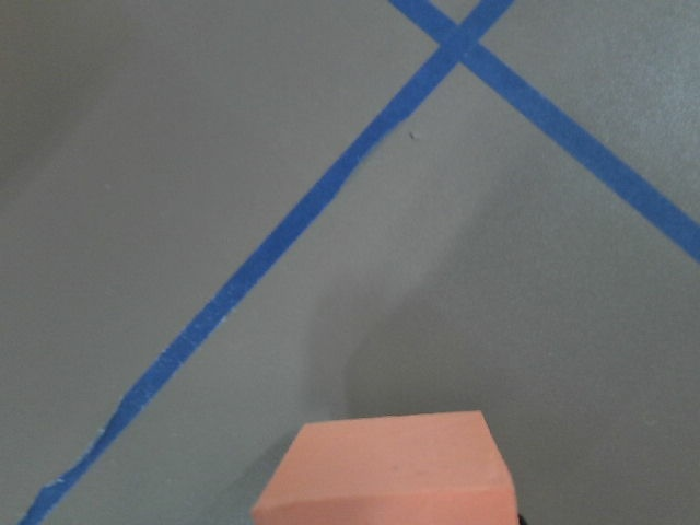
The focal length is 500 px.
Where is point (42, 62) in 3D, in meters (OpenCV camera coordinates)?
(-0.141, -0.091, 0.230)

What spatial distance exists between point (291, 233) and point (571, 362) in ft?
0.391

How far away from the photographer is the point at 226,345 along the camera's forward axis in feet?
0.693

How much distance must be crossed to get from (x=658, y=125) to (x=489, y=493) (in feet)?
0.487

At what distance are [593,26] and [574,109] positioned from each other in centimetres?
3.2

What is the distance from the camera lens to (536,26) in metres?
0.194

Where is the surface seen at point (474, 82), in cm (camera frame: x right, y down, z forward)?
(4.8, -7.0, 19.7)

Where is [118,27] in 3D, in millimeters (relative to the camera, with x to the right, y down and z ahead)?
(-103, -104, 224)

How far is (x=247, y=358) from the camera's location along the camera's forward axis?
21.0cm

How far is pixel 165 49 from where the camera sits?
0.722 feet

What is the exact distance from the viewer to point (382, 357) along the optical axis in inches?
7.88

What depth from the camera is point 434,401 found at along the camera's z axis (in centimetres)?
19.6

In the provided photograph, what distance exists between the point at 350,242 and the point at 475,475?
104mm

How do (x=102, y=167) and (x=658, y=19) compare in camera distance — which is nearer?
(x=658, y=19)

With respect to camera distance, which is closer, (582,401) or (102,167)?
(582,401)

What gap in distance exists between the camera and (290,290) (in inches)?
8.17

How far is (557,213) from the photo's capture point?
191mm

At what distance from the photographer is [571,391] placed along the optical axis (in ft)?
0.617

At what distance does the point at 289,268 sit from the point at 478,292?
76 millimetres
